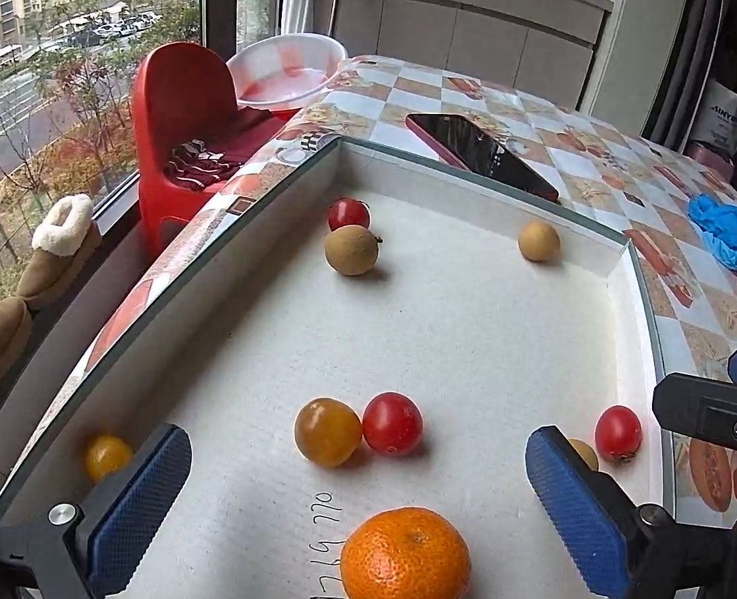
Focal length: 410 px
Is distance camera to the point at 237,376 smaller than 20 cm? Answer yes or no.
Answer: yes
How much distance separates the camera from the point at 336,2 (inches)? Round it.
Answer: 48 in
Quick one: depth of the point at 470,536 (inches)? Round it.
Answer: 5 in
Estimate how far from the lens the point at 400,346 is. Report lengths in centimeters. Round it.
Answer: 18 cm
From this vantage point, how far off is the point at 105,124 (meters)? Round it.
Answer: 0.95 m
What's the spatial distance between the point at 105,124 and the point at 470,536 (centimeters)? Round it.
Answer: 131 cm
